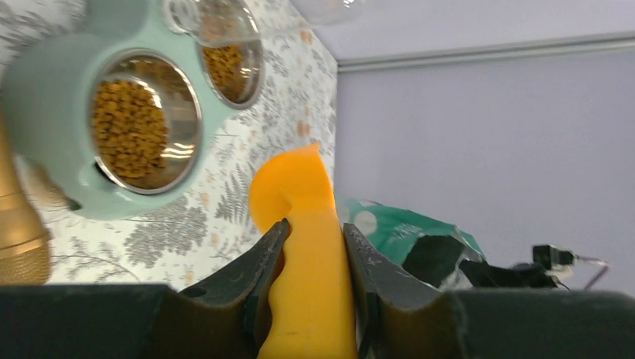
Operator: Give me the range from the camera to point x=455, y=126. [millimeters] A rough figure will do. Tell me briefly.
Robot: That's 878 mm.
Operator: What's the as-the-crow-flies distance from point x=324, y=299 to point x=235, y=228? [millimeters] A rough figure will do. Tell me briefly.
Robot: About 425 mm, straight-line.
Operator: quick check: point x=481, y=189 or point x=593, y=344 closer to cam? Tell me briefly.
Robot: Point x=593, y=344, I think.
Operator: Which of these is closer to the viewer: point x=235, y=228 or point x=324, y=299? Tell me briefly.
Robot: Point x=324, y=299, it seems.
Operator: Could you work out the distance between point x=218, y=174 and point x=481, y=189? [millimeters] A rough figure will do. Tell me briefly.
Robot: Close to 677 mm.
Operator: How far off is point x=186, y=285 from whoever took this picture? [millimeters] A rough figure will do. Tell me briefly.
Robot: About 398 mm.
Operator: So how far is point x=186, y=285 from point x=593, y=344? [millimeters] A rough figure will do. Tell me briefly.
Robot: Somewhere around 425 mm.
